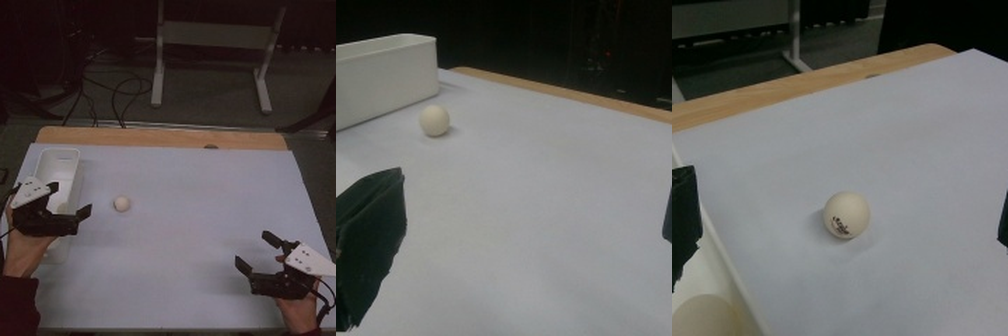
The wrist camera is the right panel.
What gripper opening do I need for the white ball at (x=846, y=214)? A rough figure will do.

About 4 centimeters

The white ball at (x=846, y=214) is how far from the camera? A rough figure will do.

About 25 centimeters

